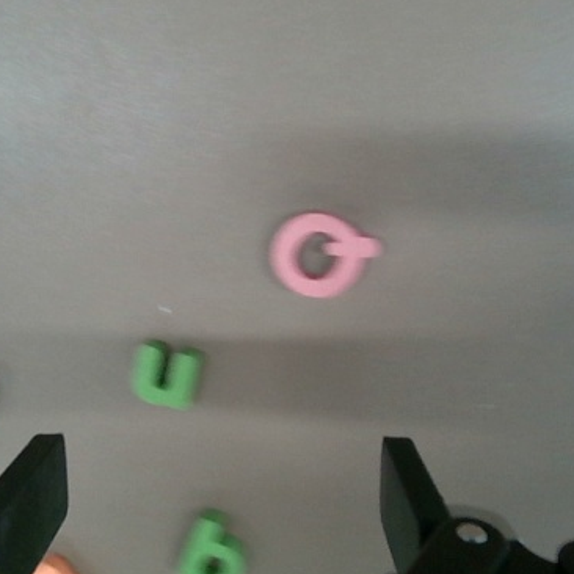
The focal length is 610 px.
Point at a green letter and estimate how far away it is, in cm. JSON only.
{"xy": [212, 565], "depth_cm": 26.4}
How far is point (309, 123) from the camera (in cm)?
22.9
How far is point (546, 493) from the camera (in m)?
0.252
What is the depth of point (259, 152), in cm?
23.2
